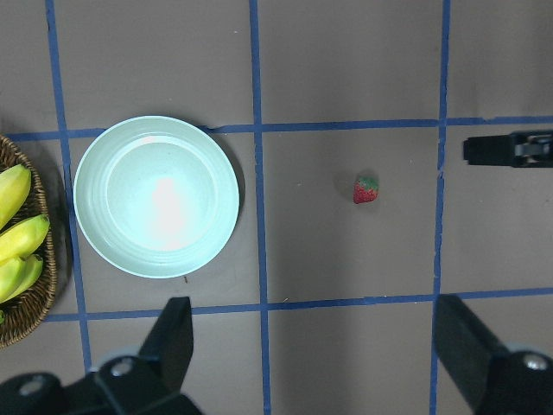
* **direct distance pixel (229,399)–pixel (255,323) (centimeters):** 11.6
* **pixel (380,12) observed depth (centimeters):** 49.5
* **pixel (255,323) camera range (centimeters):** 54.5
